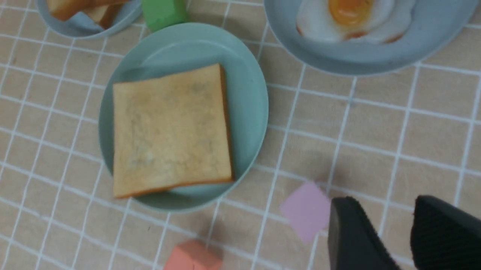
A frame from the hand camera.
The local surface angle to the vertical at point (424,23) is 79 deg.
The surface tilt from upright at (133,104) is 81 deg.
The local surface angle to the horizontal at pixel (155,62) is 7 deg.
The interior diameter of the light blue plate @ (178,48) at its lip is 17.9 centimetres.
